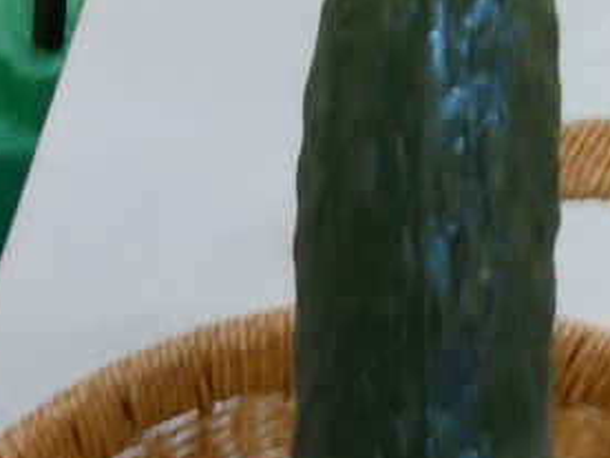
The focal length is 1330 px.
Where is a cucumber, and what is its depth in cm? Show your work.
Pixel: (429, 153)
Edges: (294, 335), (550, 338)
Span in the image = √((550 − 294)² + (338 − 335)²) = 256 px
Real span ≈ 3.1 cm
Depth = focal length × real span ÷ span in the image = 1330 × 3.1 ÷ 256 = 16.1 cm
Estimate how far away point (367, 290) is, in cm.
15.4
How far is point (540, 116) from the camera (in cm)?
15.2
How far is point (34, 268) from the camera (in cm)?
49.5
